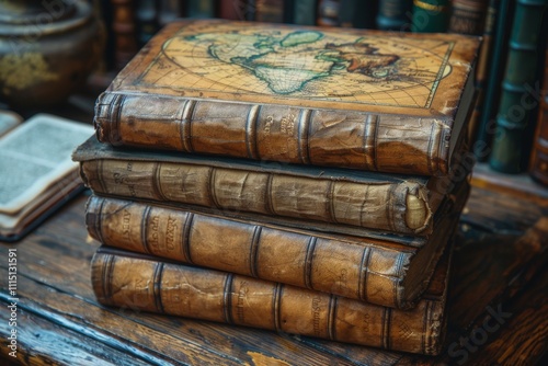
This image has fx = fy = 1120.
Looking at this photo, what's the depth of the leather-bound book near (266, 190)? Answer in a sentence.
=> Relative to the camera, the leather-bound book near (266, 190) sits at a depth of 745 mm.
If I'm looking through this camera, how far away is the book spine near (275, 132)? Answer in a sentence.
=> Looking through the camera, the book spine near (275, 132) is about 732 mm away.
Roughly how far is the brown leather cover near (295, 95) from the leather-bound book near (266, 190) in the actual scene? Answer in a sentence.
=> A string stretched from the brown leather cover near (295, 95) to the leather-bound book near (266, 190) would measure 67 mm.
